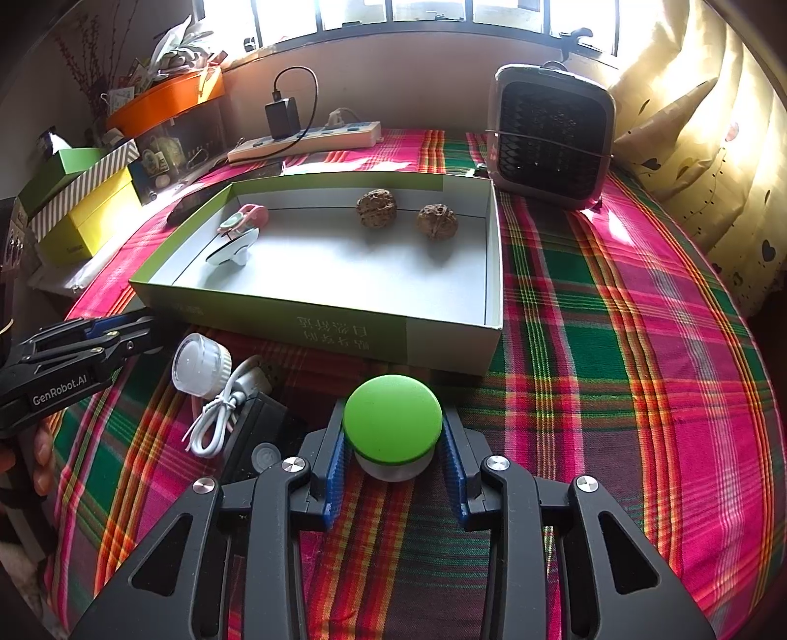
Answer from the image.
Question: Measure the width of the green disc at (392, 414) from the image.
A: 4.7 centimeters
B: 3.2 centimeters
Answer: B

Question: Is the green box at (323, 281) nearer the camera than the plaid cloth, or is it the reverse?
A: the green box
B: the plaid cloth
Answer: B

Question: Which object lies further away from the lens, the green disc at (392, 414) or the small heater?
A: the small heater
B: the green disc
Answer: A

